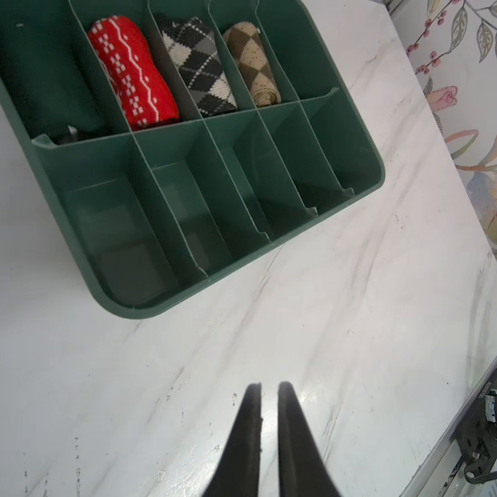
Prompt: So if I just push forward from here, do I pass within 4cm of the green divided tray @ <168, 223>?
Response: no

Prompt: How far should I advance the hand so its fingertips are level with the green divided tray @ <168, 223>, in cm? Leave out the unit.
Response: 13.8

